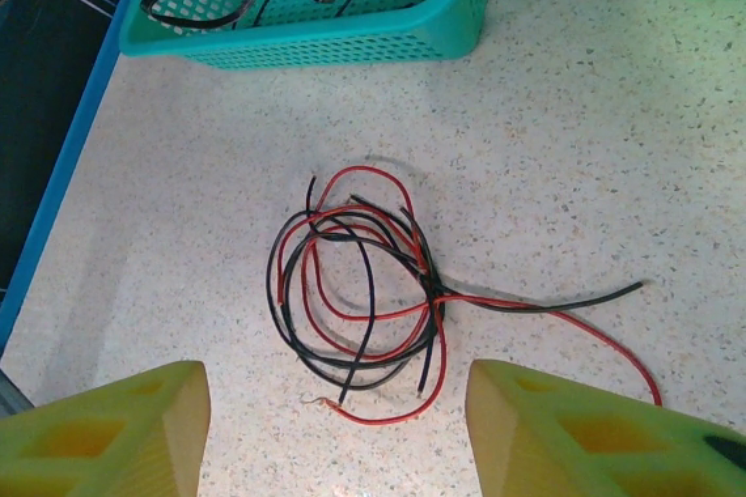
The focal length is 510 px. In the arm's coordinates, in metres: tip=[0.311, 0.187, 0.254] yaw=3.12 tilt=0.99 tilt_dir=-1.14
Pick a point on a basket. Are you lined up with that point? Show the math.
Basket: at (381, 28)
Going straight down, the gripper lands at: (582, 397)
Gap right in the image ≈ -0.053 m
Gap up in the image ≈ 0.201 m
Image right, in the arm's axes = (cos(yaw), sin(yaw)) = (cos(3.12), sin(3.12)) = (-1.000, 0.022)
Image up, in the arm's axes = (-sin(yaw), cos(yaw)) = (-0.022, -1.000)
Move = gap right × image right + gap up × image up = -0.053 × (-1.000, 0.022) + 0.201 × (-0.022, -1.000) = (0.049, -0.202) m
New position = tip + move = (0.311, 0.187) + (0.049, -0.202) = (0.360, -0.015) m
Length of the move = √(0.049² + (-0.202)²) = 0.208 m
Lined up (within 0.02 m)? 0.208 ≥ 0.02, so no
